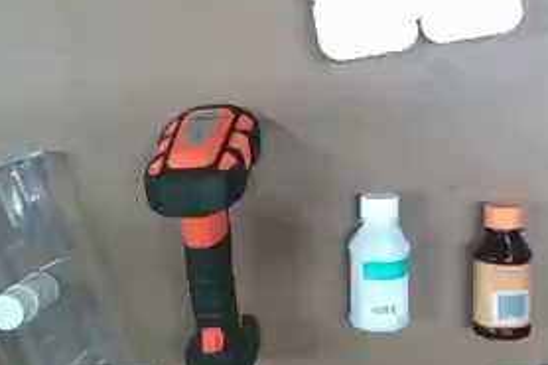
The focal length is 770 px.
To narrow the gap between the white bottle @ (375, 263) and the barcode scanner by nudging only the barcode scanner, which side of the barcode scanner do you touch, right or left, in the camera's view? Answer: left
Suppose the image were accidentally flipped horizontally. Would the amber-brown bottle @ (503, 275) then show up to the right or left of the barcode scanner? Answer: left
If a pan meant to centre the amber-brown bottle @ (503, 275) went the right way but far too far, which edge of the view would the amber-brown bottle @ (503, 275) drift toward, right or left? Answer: left
